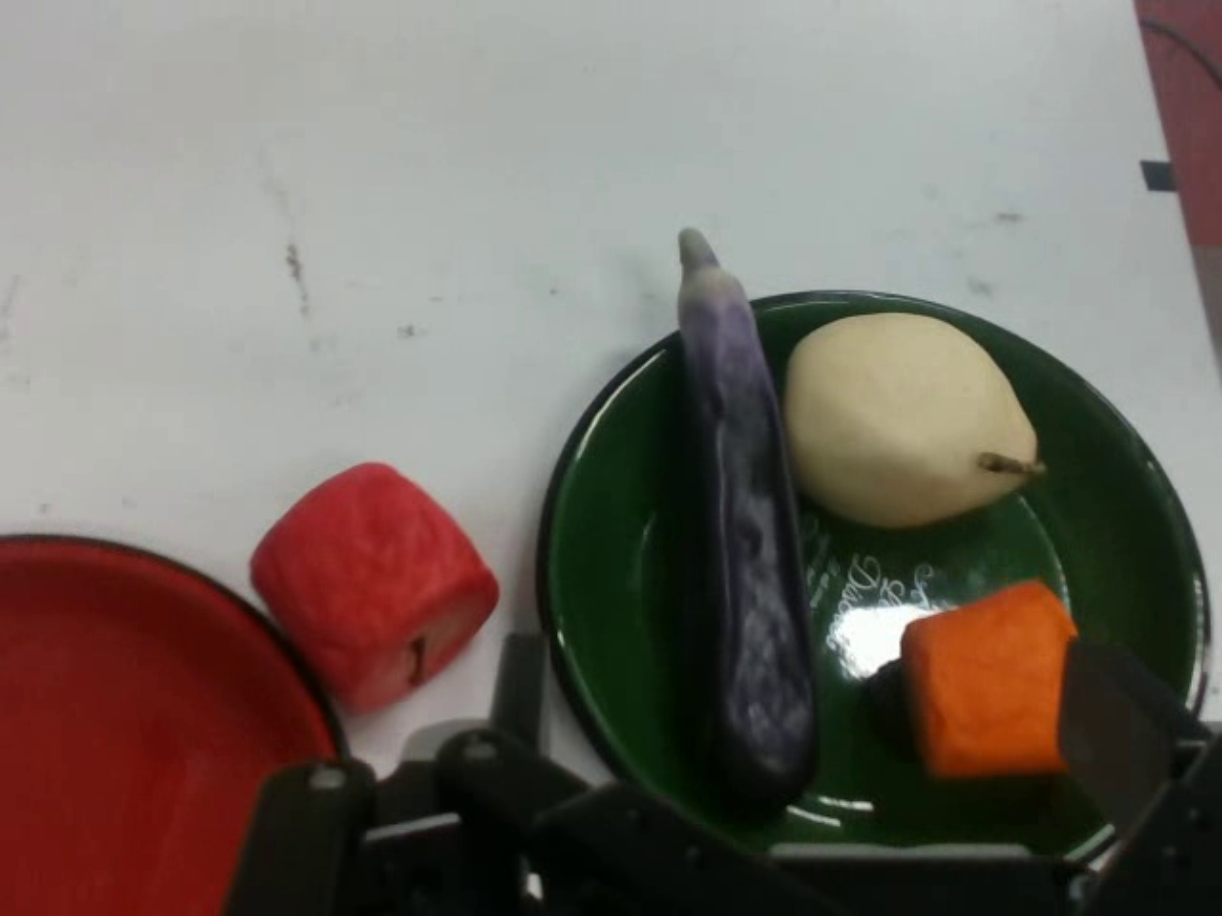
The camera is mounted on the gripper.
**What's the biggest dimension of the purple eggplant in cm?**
18.0 cm

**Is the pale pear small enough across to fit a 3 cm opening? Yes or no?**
No

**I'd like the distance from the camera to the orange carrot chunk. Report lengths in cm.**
34.6 cm

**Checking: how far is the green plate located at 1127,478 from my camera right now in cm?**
41.0 cm

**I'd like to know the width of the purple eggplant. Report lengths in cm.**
3.0 cm

